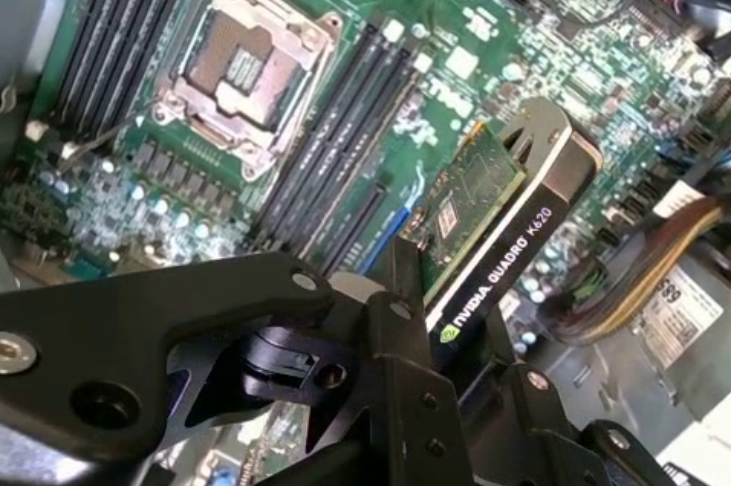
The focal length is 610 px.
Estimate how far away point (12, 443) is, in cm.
6.0
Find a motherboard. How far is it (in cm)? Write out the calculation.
Location: (260, 100)
Edge pixels: (31, 115), (722, 115)
Span in pixels = 722 - 31 = 691 px
Actual span: about 37.9 cm
Depth = focal length * actual span / span in pixels = 610 * 37.9 / 691 = 33.5 cm
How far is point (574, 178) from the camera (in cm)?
12.2
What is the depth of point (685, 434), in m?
0.248
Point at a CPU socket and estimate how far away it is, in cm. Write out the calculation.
Location: (250, 66)
Edge pixels: (178, 42), (310, 106)
Span in pixels = sqrt((310 - 178)^2 + (106 - 42)^2) = 147 px
Actual span: about 7.5 cm
Depth = focal length * actual span / span in pixels = 610 * 7.5 / 147 = 31.1 cm
